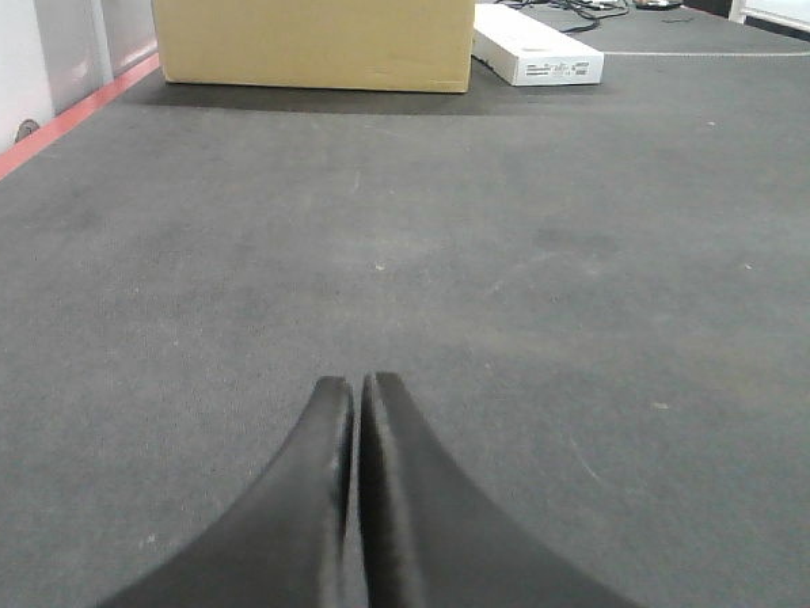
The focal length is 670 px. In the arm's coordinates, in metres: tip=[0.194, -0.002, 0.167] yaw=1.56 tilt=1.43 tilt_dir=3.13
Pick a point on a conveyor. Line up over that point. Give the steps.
Conveyor: at (554, 295)
Spot straight below the gripper: below the picture
Error right in the picture: about 0.143 m
Error up in the picture: about 0.304 m
Picture right, in the arm's axes = (cos(yaw), sin(yaw)) = (cos(1.56), sin(1.56)) = (0.011, 1.000)
Picture up, in the arm's axes = (-sin(yaw), cos(yaw)) = (-1.000, 0.011)
Move = error right * picture right + error up * picture up = 0.143 * (0.011, 1.000) + 0.304 * (-1.000, 0.011) = (-0.302, 0.146) m
New position = tip + move = (0.194, -0.002) + (-0.302, 0.146) = (-0.108, 0.144) m
Length of the move = sqrt((-0.302)^2 + 0.146^2) = 0.335 m
Lined up already (within 0.02 m)? 0.335 >= 0.02, so no
